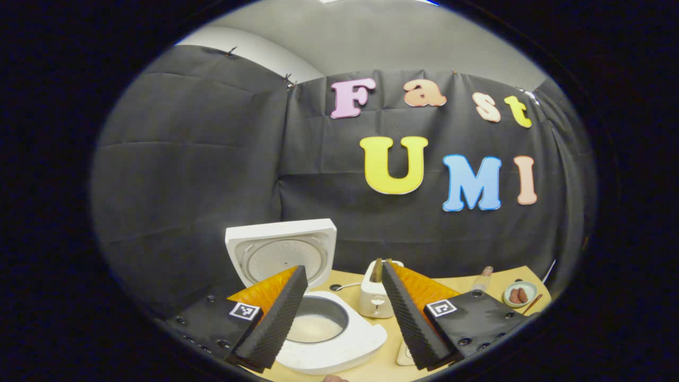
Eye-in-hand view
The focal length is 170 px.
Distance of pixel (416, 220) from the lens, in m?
It's 0.796 metres away.
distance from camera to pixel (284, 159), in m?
About 1.012 metres.
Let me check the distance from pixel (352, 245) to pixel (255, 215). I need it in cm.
Roughly 58.4 centimetres in a straight line.
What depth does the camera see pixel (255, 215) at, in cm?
Maybe 86.6 centimetres.
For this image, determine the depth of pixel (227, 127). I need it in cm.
Pixel (227, 127) sits about 69.6 centimetres away.
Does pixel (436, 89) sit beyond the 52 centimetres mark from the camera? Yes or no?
Yes.
